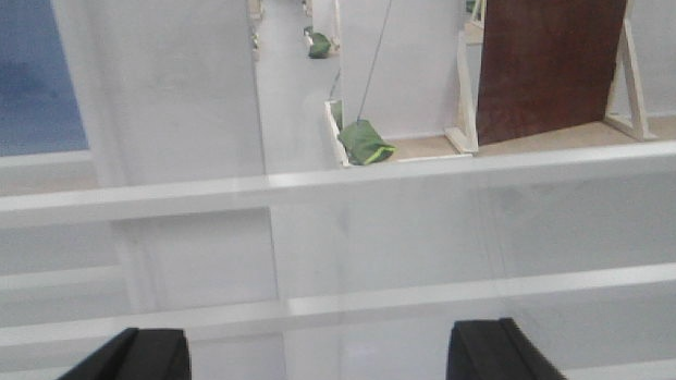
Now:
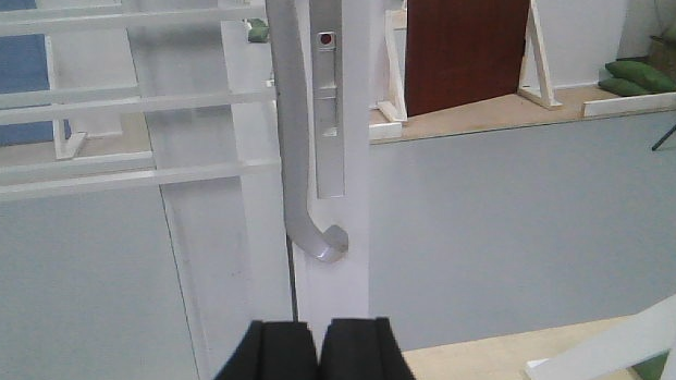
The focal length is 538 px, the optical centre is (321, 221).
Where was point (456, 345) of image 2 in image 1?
out of view
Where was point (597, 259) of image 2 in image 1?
out of view
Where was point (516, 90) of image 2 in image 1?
[602, 118]
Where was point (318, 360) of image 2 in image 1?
on the gripper
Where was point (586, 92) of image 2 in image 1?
out of view
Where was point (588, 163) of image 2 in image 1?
out of view
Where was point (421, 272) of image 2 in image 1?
hidden
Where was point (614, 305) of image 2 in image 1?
out of view
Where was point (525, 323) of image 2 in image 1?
out of view
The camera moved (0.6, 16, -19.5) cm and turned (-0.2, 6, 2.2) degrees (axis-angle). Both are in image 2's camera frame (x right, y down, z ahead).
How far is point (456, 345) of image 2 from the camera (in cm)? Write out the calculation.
Match in image 1: out of view, so can't triangulate
Depth ≈ 140.9 cm
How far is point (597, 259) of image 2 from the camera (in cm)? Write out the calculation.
Match in image 1: out of view, so can't triangulate
Depth ≈ 174.5 cm
